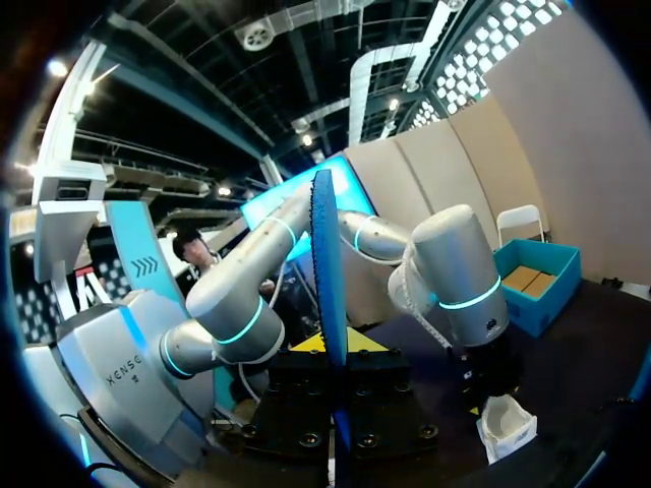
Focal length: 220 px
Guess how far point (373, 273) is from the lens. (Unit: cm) About 208.0 cm.
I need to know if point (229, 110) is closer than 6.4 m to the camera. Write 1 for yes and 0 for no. 1
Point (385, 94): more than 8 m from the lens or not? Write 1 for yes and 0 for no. 0
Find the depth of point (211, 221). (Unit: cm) About 574.9 cm.
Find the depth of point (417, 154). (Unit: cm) About 208.4 cm.
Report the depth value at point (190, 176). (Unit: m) About 4.164 m.
